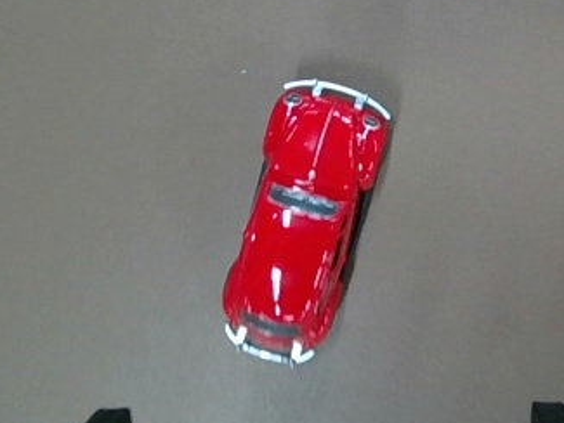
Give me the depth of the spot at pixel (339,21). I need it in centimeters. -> 26.0 centimeters.
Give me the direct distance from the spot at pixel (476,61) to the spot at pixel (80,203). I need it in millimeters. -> 175 millimeters.
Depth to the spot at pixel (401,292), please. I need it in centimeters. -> 28.2 centimeters.
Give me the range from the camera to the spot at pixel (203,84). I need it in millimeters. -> 277 millimeters.
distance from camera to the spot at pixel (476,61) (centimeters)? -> 25.4 centimeters.
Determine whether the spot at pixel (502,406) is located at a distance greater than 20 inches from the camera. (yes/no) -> No.
